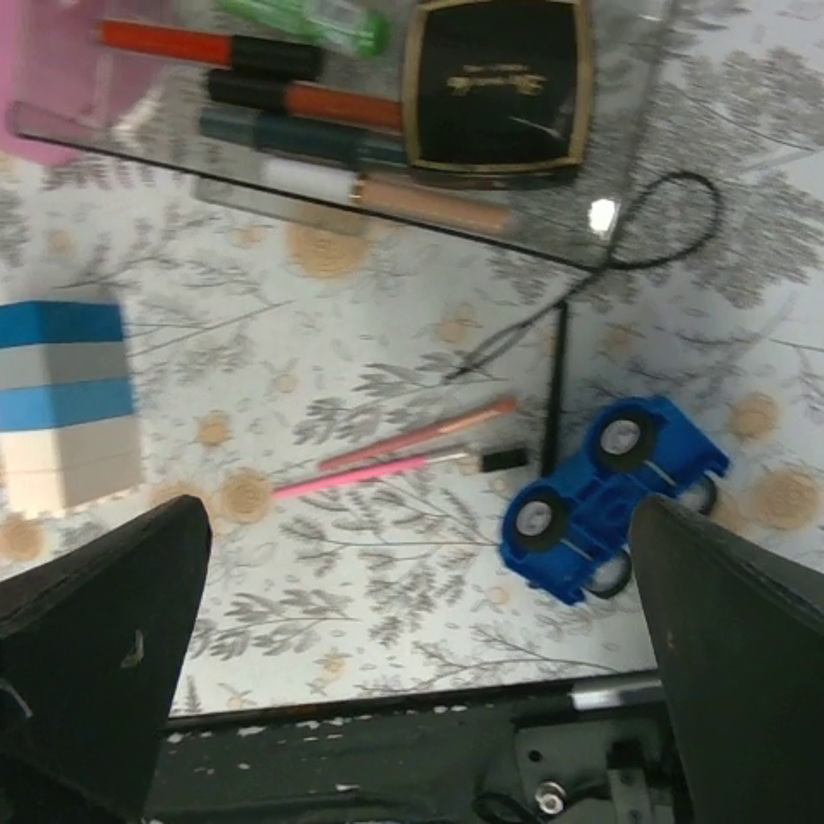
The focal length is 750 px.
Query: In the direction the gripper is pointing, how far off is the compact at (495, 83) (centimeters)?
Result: Something like 17.2 cm.
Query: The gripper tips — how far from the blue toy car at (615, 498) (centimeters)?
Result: The blue toy car at (615, 498) is 17.7 cm away.
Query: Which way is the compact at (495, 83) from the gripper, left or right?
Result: The answer is right.
